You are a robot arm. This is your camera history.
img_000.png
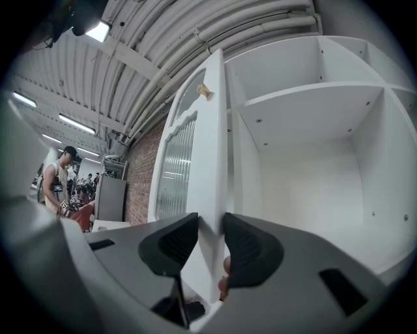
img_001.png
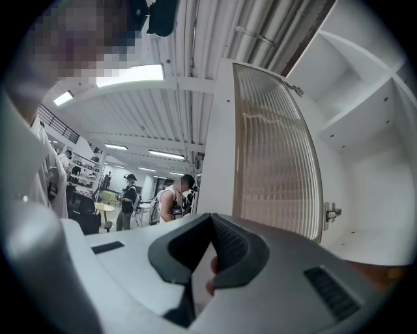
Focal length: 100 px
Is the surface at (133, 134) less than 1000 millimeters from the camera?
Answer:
no
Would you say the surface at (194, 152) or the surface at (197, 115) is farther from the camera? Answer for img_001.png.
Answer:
It would be the surface at (194, 152).
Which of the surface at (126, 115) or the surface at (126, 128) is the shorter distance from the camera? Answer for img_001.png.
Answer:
Pretty sure it's the surface at (126, 115).
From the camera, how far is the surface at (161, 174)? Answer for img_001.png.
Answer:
I'd say 4225 millimeters.
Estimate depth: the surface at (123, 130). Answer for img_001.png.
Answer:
Somewhere near 2497 millimeters.
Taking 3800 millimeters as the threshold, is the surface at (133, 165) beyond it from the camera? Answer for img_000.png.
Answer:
no
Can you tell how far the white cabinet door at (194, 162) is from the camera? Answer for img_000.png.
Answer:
135 millimeters.
